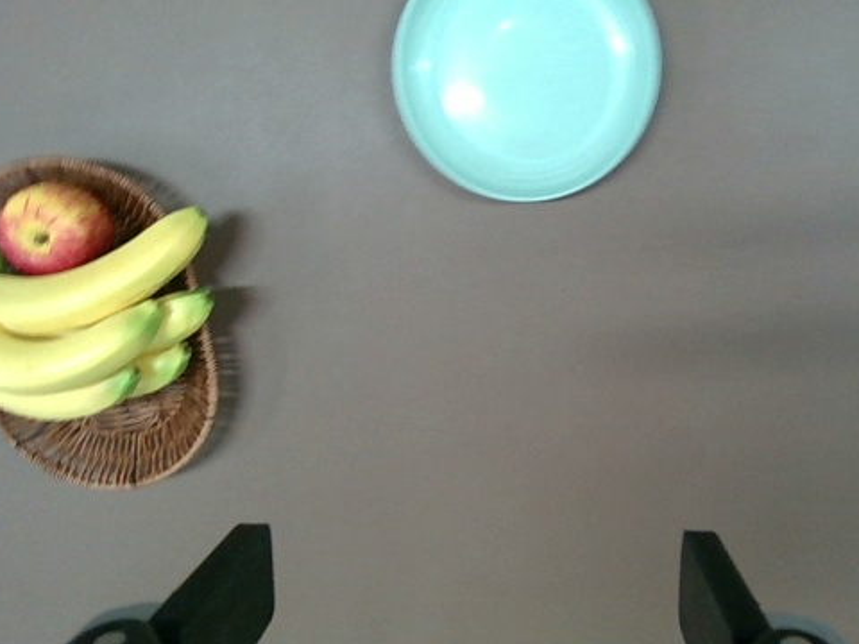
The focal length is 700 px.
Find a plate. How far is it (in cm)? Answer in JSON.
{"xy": [525, 63], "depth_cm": 53.8}
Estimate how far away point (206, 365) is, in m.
0.571
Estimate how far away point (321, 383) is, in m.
0.602
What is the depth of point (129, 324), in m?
0.504
